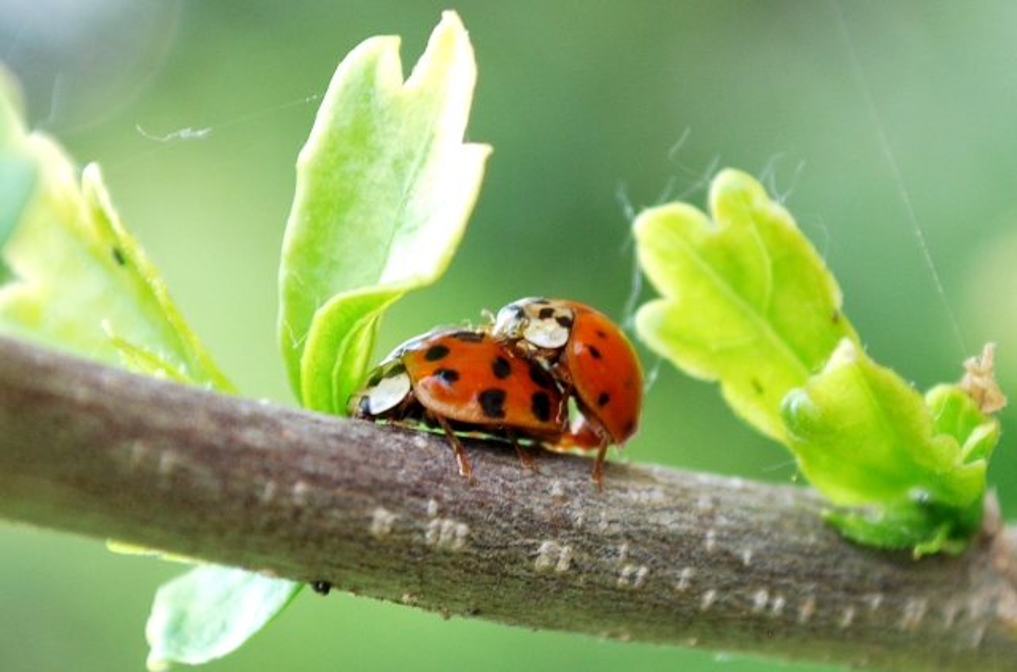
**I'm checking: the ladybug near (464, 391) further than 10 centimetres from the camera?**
no

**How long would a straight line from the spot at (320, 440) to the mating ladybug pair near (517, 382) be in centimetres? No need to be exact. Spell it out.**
one centimetre

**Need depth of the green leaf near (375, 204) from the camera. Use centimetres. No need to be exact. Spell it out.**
five centimetres

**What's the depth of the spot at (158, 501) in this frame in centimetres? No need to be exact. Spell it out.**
four centimetres

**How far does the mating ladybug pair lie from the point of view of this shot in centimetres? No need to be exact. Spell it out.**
five centimetres

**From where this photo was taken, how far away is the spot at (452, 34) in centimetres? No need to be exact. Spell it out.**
five centimetres

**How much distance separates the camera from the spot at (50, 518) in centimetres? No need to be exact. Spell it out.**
four centimetres

